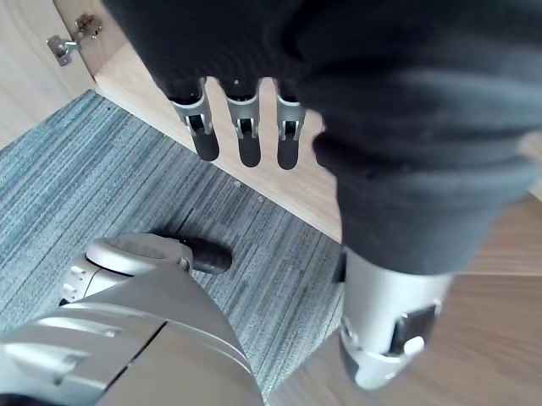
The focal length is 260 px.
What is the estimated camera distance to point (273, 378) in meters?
0.573

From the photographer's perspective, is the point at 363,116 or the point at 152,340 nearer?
the point at 363,116

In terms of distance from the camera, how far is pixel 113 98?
561 mm

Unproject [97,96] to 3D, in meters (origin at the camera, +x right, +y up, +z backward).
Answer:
(-0.400, 0.251, -0.572)

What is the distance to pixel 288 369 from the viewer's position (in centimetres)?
58.7

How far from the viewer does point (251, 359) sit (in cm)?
56.8

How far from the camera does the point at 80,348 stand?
151mm

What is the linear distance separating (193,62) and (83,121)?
65.0 cm

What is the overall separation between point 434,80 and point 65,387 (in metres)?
0.199

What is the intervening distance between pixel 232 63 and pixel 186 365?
0.554 ft

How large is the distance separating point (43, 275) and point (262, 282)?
42.9 cm

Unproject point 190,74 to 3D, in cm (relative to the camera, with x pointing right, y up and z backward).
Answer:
(-2.4, 3.7, -7.1)

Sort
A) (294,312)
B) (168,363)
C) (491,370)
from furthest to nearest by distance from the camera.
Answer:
(294,312) > (491,370) > (168,363)

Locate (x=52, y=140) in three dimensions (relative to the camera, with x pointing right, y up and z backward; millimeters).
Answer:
(-466, 142, -532)

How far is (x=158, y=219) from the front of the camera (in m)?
0.565

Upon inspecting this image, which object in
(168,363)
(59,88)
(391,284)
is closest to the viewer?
(391,284)

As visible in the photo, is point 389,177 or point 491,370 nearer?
point 389,177

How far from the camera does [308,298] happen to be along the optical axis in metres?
0.634

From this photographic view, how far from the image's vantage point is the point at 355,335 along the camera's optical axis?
6.7 centimetres

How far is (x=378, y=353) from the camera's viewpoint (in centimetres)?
6.4

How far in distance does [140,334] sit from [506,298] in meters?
0.516

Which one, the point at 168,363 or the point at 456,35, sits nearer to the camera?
the point at 456,35

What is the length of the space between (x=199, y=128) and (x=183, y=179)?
47.9 centimetres
